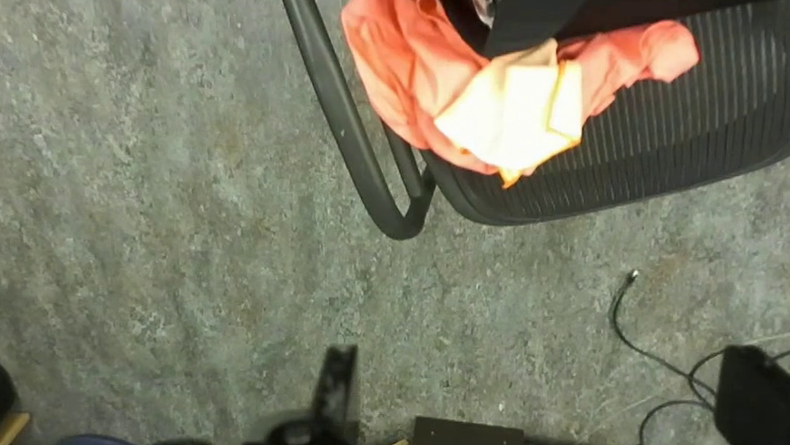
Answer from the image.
What does the pale yellow cloth @ column 512, row 120 measure across? Roughly is fine. Just about 14 centimetres.
Camera-to-pale yellow cloth @ column 512, row 120 range? Roughly is fine. It's 71 centimetres away.
